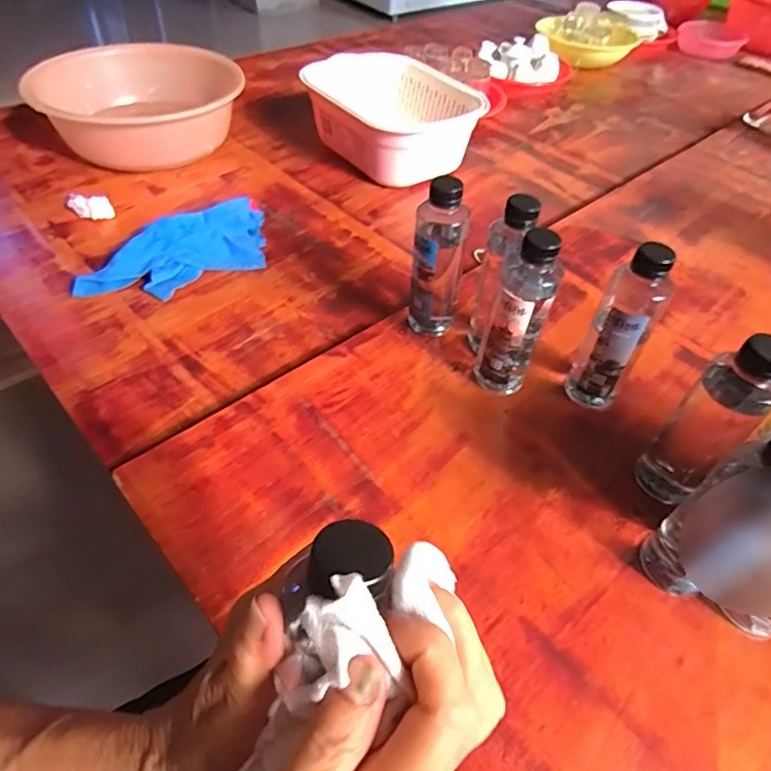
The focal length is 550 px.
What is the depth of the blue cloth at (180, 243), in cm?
71.2
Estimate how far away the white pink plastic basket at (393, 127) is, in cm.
93.6
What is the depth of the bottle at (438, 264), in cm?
58.7
